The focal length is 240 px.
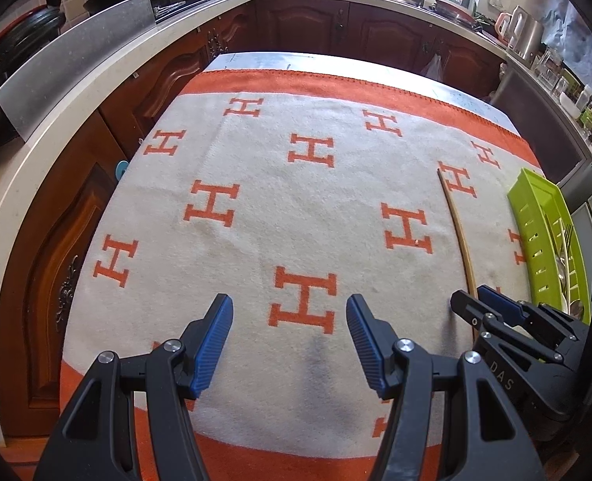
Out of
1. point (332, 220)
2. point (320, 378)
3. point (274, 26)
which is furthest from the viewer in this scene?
point (274, 26)

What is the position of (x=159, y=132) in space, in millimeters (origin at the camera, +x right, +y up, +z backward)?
(-172, 135, -249)

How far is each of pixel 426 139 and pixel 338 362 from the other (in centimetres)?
27.1

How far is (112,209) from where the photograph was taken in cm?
20.0

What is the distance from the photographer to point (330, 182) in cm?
21.8

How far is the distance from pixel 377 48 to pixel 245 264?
1014 millimetres

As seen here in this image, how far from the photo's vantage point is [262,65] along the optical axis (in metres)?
0.333

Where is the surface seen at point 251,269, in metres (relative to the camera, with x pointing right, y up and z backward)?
(-0.034, -0.022, -0.181)

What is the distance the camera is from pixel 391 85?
12.64 inches

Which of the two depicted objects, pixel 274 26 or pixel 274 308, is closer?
pixel 274 308

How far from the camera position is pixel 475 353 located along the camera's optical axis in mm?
65

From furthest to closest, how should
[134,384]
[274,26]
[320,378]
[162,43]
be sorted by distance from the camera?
[274,26] → [162,43] → [320,378] → [134,384]

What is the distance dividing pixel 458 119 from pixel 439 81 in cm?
73.9

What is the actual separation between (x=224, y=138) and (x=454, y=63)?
1069mm

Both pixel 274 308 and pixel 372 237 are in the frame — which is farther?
pixel 372 237

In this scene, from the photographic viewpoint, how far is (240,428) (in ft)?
0.423

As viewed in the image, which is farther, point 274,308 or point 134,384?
point 274,308

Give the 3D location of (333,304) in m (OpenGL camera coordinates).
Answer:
(0.027, -0.047, -0.171)

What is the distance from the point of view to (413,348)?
0.075m

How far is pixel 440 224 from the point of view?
203mm

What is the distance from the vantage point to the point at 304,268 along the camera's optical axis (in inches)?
7.19

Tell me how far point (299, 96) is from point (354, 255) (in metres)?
0.226

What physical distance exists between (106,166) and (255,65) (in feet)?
0.974
